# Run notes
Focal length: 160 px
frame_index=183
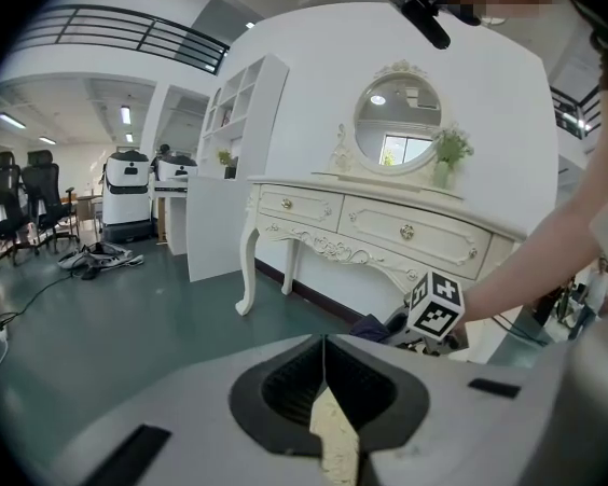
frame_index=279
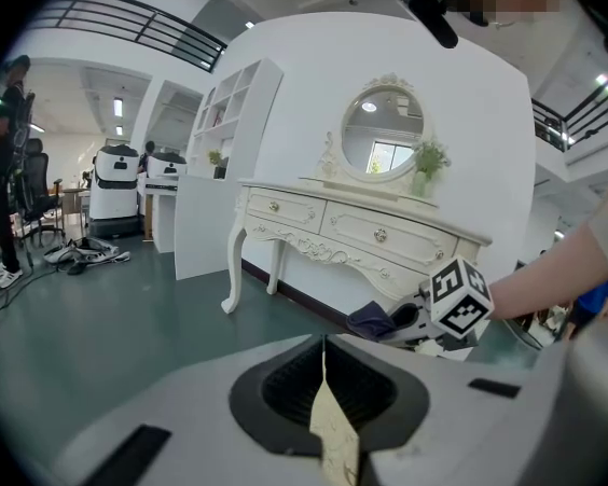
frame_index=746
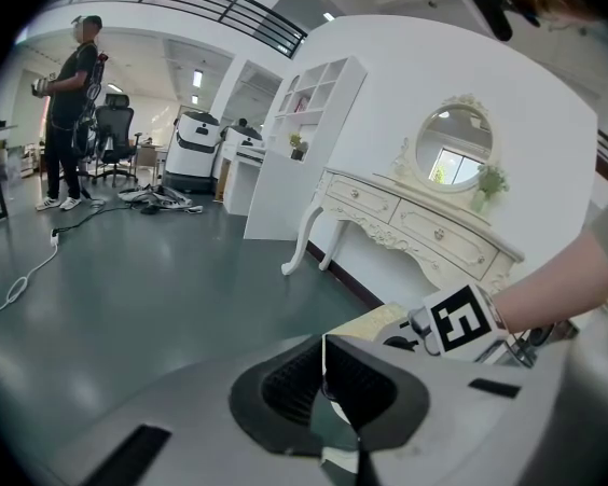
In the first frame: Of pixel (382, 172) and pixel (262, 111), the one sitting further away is pixel (262, 111).
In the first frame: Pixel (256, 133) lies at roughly 114 centimetres from the camera.
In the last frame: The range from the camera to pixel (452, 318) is 11 centimetres.
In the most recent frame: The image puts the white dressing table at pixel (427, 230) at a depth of 49 centimetres.
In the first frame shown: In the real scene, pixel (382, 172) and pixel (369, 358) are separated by 85 centimetres, point to point.
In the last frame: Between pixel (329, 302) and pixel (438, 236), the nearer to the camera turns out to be pixel (438, 236).
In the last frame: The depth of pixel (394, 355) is 6 centimetres.
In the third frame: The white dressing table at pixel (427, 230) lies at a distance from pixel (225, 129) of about 287 centimetres.
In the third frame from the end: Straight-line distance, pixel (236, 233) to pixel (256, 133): 81 centimetres.
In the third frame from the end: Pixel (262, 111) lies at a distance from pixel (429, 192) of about 132 centimetres.
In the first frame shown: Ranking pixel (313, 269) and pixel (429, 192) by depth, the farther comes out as pixel (313, 269).
